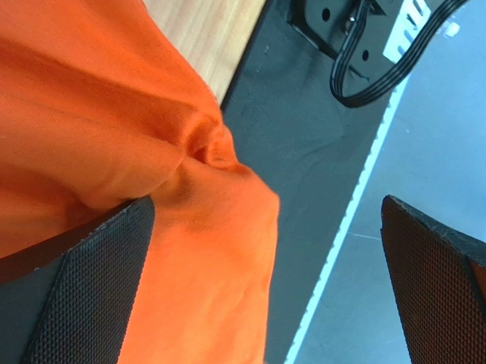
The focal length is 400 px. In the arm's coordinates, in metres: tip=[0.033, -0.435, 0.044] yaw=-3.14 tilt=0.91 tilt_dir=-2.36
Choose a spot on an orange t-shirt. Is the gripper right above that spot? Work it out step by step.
Orange t-shirt: pixel (47, 117)
Spot straight below the gripper: (231, 188)
Error right in the image: about -0.063 m
Error up in the image: about 0.037 m
Image right, in the arm's axes = (cos(yaw), sin(yaw)) = (cos(-3.14), sin(-3.14)) = (-1.000, -0.002)
Image up, in the arm's axes = (-sin(yaw), cos(yaw)) = (0.002, -1.000)
Move = error right * image right + error up * image up = -0.063 * (-1.000, -0.002) + 0.037 * (0.002, -1.000) = (0.063, -0.037) m
New position = tip + move = (0.033, -0.435) + (0.063, -0.037) = (0.096, -0.472) m
Length of the move = sqrt(0.063^2 + (-0.037)^2) = 0.073 m
Lined up (within 0.02 m)? 0.073 >= 0.02, so no
